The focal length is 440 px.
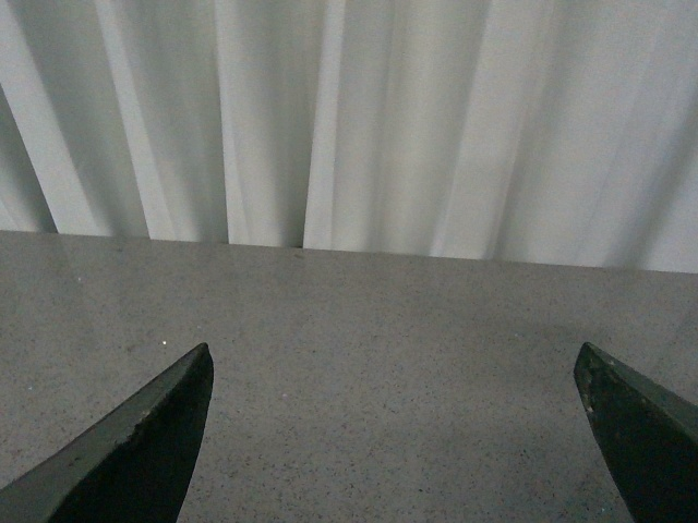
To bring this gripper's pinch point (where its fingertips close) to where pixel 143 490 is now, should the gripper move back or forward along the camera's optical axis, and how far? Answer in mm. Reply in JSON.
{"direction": "back", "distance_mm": 29}

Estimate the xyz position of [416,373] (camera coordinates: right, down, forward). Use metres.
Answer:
(0.075, 0.116, 0.479)

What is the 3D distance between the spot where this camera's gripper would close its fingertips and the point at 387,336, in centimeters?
43.7

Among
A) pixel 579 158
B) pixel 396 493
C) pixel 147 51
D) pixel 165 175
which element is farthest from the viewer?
pixel 165 175

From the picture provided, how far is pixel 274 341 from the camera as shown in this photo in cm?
52.0

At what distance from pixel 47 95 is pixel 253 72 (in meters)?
0.291

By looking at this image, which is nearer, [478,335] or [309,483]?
[309,483]

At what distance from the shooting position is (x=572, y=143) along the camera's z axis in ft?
1.930

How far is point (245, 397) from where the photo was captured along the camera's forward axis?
1.457 feet

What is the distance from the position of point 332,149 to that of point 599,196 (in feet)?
1.286

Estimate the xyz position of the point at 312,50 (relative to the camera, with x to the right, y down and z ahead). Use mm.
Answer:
(-47, -287, 572)

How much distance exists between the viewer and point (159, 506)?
78mm

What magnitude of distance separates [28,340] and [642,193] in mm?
840

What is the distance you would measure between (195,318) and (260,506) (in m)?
0.273

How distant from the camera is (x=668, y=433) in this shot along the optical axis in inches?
2.91

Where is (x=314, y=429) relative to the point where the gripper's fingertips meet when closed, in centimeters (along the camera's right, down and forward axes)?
(-4.1, 13.2, 31.0)

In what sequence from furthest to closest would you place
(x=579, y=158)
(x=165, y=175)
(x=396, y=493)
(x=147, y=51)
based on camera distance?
(x=165, y=175), (x=579, y=158), (x=147, y=51), (x=396, y=493)

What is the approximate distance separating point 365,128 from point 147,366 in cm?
40.5

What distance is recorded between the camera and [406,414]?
42.9 centimetres

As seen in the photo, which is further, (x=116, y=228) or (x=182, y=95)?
(x=116, y=228)

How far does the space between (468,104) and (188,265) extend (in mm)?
466

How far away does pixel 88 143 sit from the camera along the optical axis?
653 millimetres

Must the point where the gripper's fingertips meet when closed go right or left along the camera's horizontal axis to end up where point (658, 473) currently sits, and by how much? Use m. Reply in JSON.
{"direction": "right", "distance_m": 0.046}

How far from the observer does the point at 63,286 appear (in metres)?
0.614

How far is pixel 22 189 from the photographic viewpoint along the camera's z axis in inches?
27.81

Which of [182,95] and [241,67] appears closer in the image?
[241,67]

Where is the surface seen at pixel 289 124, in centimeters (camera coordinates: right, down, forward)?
(-8.5, -20.8, 63.1)
